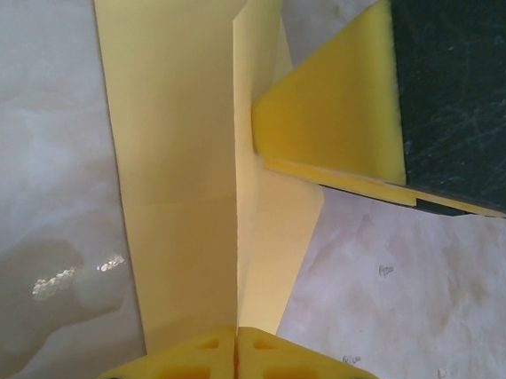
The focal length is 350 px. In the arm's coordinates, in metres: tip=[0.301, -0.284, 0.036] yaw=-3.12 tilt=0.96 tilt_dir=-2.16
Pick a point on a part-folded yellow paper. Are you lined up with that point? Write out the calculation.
Part-folded yellow paper: pixel (219, 226)
Going straight down, the gripper lands at: (193, 339)
Offset right in the image ≈ 0.005 m
Offset up in the image ≈ 0.037 m
Image right, in the arm's axes = (cos(yaw), sin(yaw)) = (cos(-3.12), sin(-3.12)) = (-1.000, -0.022)
Image up, in the arm's axes = (-sin(yaw), cos(yaw)) = (0.022, -1.000)
Move = offset right × image right + offset up × image up = 0.005 × (-1.000, -0.022) + 0.037 × (0.022, -1.000) = (-0.004, -0.037) m
Goal = tip + move = (0.301, -0.284) + (-0.004, -0.037) = (0.297, -0.321) m
Length of the move = √((-0.004)² + (-0.037)²) = 0.037 m
Lined up (within 0.02 m)? 0.037 ≥ 0.02, so no
